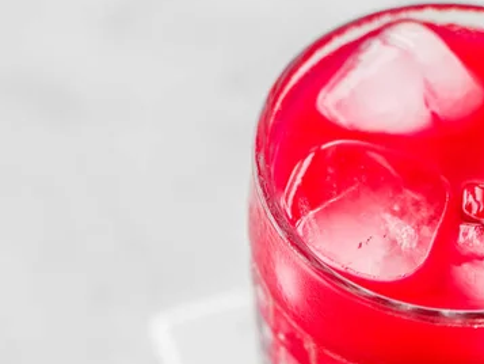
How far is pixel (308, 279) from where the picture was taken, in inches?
14.8 in

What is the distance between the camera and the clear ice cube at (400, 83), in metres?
0.405 m

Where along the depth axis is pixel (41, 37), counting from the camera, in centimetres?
52.9 cm

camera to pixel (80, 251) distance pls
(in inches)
19.4 in

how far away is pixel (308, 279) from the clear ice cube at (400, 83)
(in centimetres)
5.9 cm

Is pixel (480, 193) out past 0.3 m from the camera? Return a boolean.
True

